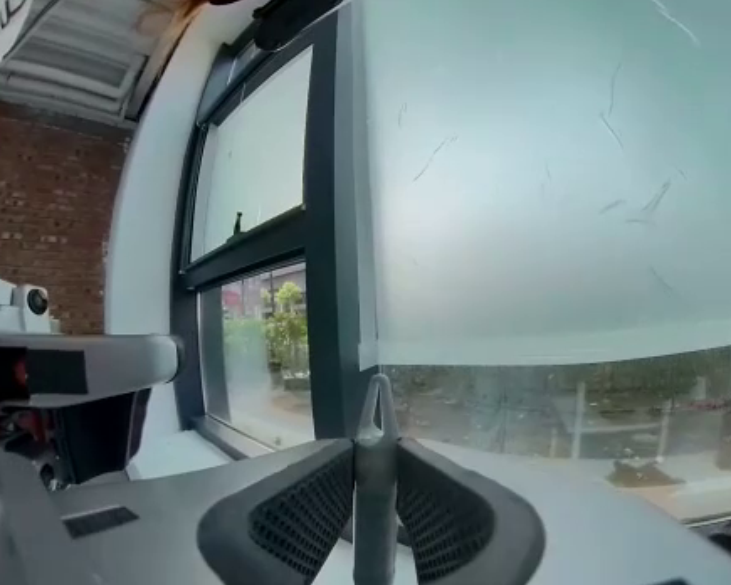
closer: the surface at 273,94 or the surface at 399,293:
surface at 399,293
the surface at 246,140 range from camera (m):
0.888
farther target (the surface at 597,306, the surface at 357,348):
surface at 357,348
depth reading for the surface at 158,308 (m):
0.962
estimated depth of the surface at 436,377 (m):
0.474
range the surface at 357,348 to the surface at 273,94 (m):
0.991
